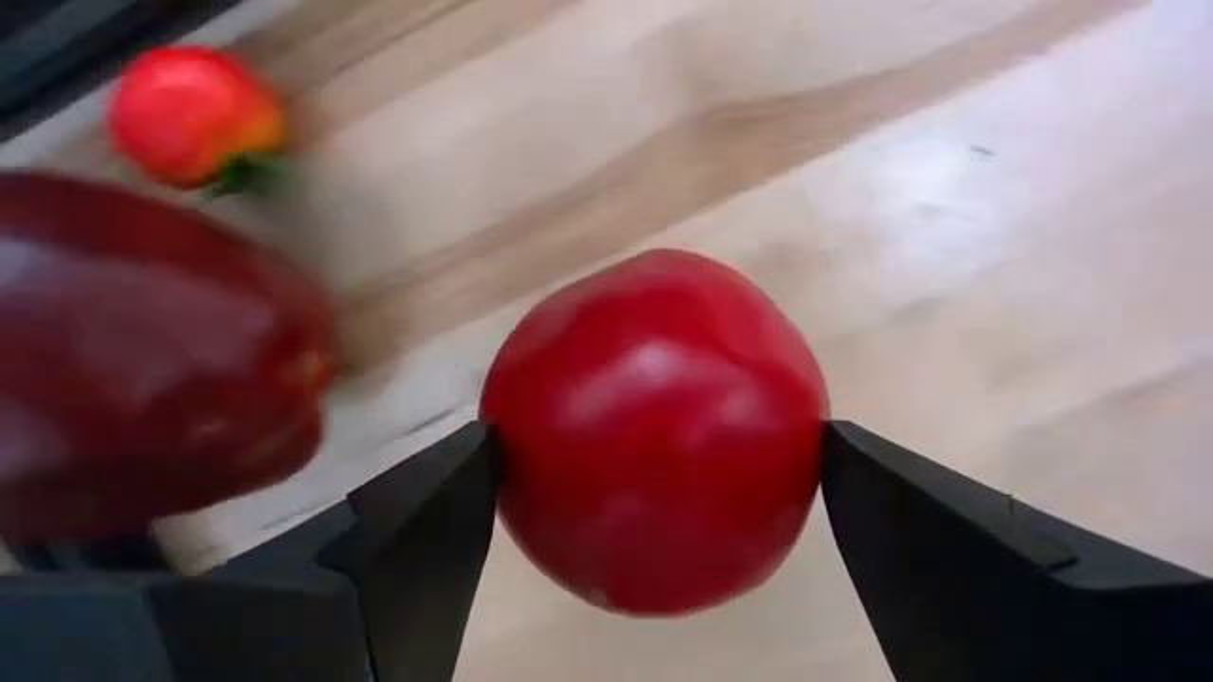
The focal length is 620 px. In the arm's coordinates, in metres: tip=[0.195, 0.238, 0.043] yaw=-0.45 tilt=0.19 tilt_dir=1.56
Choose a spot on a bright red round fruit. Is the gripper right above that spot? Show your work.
Bright red round fruit: at (652, 434)
Spot straight below the gripper: (667, 453)
Gap right in the picture ≈ -0.003 m
Gap up in the picture ≈ 0.008 m
Picture right, in the arm's axes = (cos(yaw), sin(yaw)) = (cos(-0.45), sin(-0.45)) = (0.900, -0.435)
Picture up, in the arm's axes = (-sin(yaw), cos(yaw)) = (0.435, 0.900)
Move = gap right × picture right + gap up × picture up = -0.003 × (0.900, -0.435) + 0.008 × (0.435, 0.900) = (0.001, 0.009) m
New position = tip + move = (0.195, 0.238) + (0.001, 0.009) = (0.196, 0.247) m
Distance to move = √(0.001² + 0.009²) = 0.009 m
Lined up (within 0.02 m)? 0.009 < 0.02, so yes
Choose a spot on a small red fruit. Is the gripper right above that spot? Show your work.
Small red fruit: at (190, 114)
Spot straight below the gripper: (667, 453)
Gap right in the picture ≈ -0.102 m
Gap up in the picture ≈ 0.065 m
Picture right, in the arm's axes = (cos(yaw), sin(yaw)) = (cos(-0.45), sin(-0.45)) = (0.900, -0.435)
Picture up, in the arm's axes = (-sin(yaw), cos(yaw)) = (0.435, 0.900)
Move = gap right × picture right + gap up × picture up = -0.102 × (0.900, -0.435) + 0.065 × (0.435, 0.900) = (-0.064, 0.103) m
New position = tip + move = (0.195, 0.238) + (-0.064, 0.103) = (0.131, 0.341) m
Distance to move = √((-0.064)² + 0.103²) = 0.121 m
Lined up (within 0.02 m)? 0.121 ≥ 0.02, so no
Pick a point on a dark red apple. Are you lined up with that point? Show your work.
Dark red apple: at (141, 410)
Spot straight below the gripper: (667, 453)
Gap right in the picture ≈ -0.096 m
Gap up in the picture ≈ 0.007 m
Picture right, in the arm's axes = (cos(yaw), sin(yaw)) = (cos(-0.45), sin(-0.45)) = (0.900, -0.435)
Picture up, in the arm's axes = (-sin(yaw), cos(yaw)) = (0.435, 0.900)
Move = gap right × picture right + gap up × picture up = -0.096 × (0.900, -0.435) + 0.007 × (0.435, 0.900) = (-0.083, 0.048) m
New position = tip + move = (0.195, 0.238) + (-0.083, 0.048) = (0.112, 0.286) m
Distance to move = √((-0.083)² + 0.048²) = 0.096 m
Lined up (within 0.02 m)? 0.096 ≥ 0.02, so no
